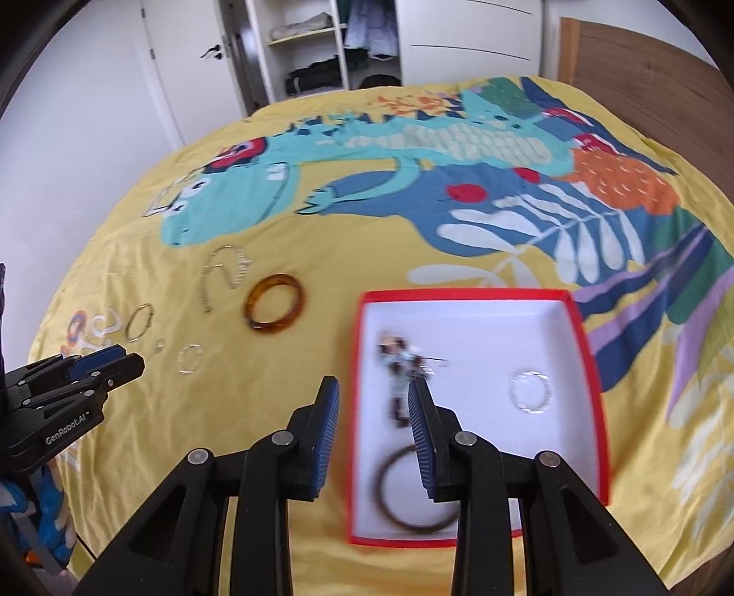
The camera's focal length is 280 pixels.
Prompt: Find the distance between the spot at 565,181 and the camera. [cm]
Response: About 38.8cm.

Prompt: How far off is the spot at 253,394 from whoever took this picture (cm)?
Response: About 24.6cm.

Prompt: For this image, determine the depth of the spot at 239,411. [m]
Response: It's 0.237m away.

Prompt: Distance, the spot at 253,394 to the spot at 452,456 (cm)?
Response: approx 22.5cm

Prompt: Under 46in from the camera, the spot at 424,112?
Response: yes

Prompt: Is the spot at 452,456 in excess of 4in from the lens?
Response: no

